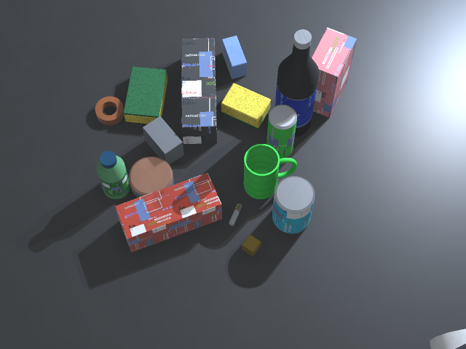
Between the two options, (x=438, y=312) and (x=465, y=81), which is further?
(x=465, y=81)

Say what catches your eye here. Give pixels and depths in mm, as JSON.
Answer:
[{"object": "can", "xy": [293, 204], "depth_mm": 1563}]

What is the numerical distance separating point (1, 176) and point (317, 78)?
0.65m

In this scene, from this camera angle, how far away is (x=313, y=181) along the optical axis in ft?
5.59

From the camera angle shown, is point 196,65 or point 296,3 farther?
point 296,3

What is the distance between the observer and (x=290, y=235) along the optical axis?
165.6cm

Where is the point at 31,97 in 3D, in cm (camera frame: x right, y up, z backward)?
(-41.4, 15.8, -178.6)

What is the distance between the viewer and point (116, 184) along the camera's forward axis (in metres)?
1.63

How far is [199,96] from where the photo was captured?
5.589 ft

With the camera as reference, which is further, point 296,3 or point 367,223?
point 296,3

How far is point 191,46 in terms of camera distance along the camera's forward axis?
5.749 ft

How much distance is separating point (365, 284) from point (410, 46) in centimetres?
54.3

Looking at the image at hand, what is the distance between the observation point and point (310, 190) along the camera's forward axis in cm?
157.5

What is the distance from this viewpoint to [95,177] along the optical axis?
170.9cm

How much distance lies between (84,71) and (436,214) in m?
0.77

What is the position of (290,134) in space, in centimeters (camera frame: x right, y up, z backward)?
(10.8, 7.6, -163.2)

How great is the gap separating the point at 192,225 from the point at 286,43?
464mm

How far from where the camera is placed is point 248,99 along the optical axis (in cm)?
173.8
